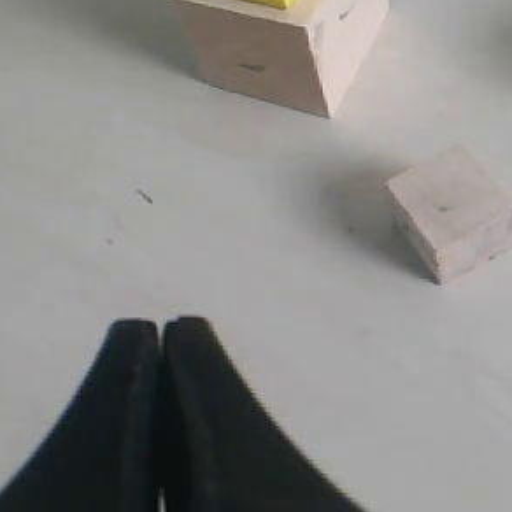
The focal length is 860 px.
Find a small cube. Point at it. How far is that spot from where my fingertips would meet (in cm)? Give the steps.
Where the fingertips would meet: pixel (161, 386), depth ≈ 12.0 cm
Small cube: pixel (455, 213), depth ≈ 37.8 cm
Forward = object depth - fingertip depth = 37.8 - 12.0 = 25.8 cm
Right of the fingertips ≈ 13.1 cm
Down from the fingertips ≈ -0.4 cm
Total distance = sqrt(forward^2 + right^2 + down^2) = sqrt(25.8^2 + 13.1^2 + (-0.4)^2) = 28.9 cm
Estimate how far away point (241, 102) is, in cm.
50.0
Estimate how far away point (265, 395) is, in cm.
40.5
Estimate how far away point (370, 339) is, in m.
0.403
